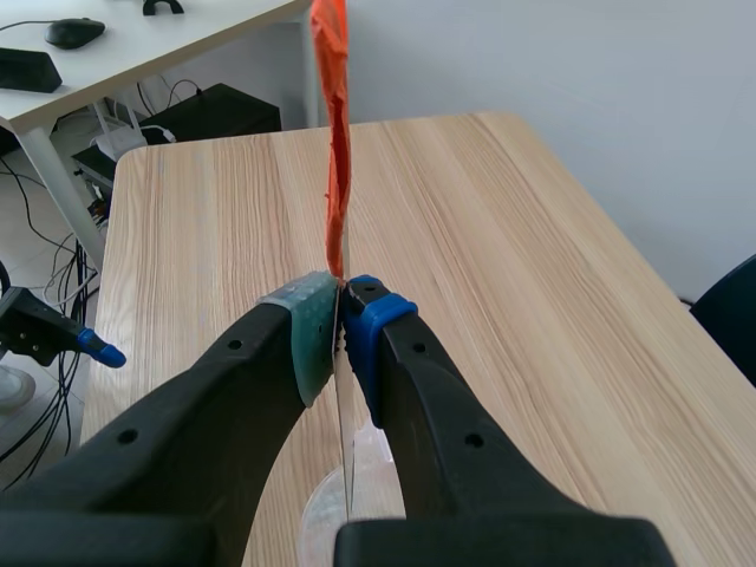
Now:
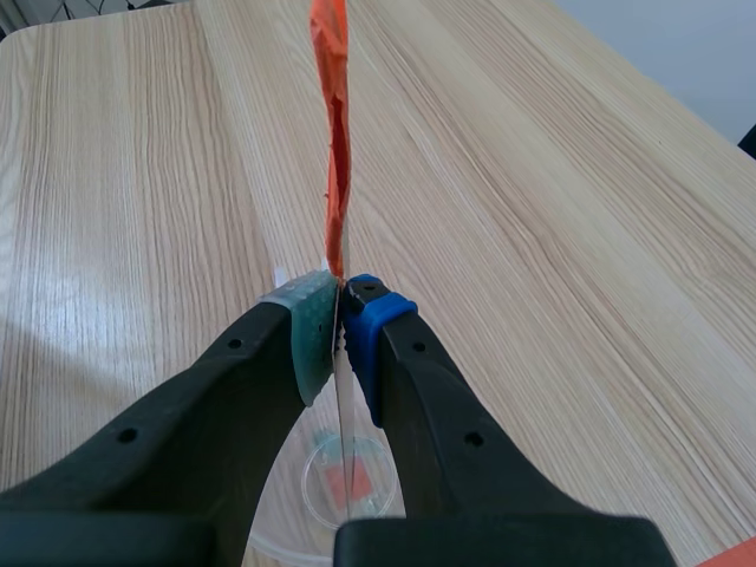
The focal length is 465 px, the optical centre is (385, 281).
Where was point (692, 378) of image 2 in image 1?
[630, 515]
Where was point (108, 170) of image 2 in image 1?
[200, 288]
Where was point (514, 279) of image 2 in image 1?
[505, 417]
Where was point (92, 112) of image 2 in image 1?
[189, 233]
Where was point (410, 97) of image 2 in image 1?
[438, 244]
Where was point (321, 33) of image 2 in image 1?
moved
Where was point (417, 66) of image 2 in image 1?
[446, 215]
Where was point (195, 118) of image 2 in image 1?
[268, 247]
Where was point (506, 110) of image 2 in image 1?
[513, 264]
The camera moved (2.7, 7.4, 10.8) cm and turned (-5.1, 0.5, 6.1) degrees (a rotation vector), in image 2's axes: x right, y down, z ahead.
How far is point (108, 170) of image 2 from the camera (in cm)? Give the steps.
In image 1: (200, 288)
Lens distortion: small
Without the rotation = (200, 288) rotated by (5.1, -0.5, -6.1) degrees = (195, 267)
Disparity in y = 267 − 170 = 97 px
Pixels from centre = 267 − 281 = -14 px
Depth = (focal length × move down − pixels from centre × move ahead) / disparity = (465 × 7.4 − (-14) × 10.8) / 97 = (3441 − (-151.2)) / 97 = 3592.2 / 97 = 37.0 cm
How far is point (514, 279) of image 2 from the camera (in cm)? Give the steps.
In image 1: (505, 417)
Lens distortion: small
Without the rotation = (505, 417) rotated by (5.1, -0.5, -6.1) degrees = (510, 360)
Disparity in y = 360 − 279 = 81 px
Pixels from centre = 360 − 281 = 79 px
Depth = (focal length × move down − pixels from centre × move ahead) / disparity = (465 × 7.4 − 79 × 10.8) / 81 = (3441 − 853.2) / 81 = 2587.8 / 81 = 31.9 cm
